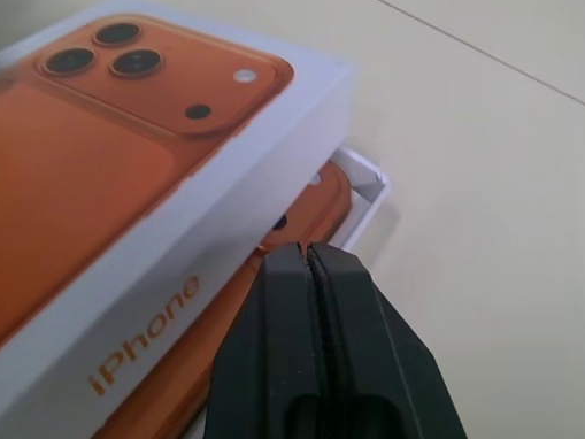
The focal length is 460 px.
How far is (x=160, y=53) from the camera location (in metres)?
0.133

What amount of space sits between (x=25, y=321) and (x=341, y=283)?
55 mm

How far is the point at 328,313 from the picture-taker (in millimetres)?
69

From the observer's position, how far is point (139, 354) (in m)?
0.090

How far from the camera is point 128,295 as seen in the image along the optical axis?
0.082m

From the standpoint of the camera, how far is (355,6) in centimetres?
24.9

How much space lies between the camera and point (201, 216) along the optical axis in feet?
0.306

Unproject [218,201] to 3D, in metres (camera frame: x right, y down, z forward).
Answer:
(-0.016, -0.004, 0.097)

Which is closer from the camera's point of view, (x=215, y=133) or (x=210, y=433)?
(x=210, y=433)

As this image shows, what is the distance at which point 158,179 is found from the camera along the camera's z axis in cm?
9.8

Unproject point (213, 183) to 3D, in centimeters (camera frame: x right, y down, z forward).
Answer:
(-1.7, -0.8, 9.9)

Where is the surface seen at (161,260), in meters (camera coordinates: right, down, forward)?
(-0.025, 0.008, 0.086)

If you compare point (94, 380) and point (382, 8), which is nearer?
point (94, 380)

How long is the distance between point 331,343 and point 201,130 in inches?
2.60

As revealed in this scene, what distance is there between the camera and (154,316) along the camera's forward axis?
0.297ft

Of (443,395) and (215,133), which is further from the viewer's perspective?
(215,133)

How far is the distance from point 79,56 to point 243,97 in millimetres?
55

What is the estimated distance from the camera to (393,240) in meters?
0.161

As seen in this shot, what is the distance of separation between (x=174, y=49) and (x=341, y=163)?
67 millimetres

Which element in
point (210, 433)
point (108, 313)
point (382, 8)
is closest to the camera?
point (210, 433)

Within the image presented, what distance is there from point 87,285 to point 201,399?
39 millimetres

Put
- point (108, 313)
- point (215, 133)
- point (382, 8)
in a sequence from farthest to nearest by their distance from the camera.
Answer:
1. point (382, 8)
2. point (215, 133)
3. point (108, 313)

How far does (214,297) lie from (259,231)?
21 mm
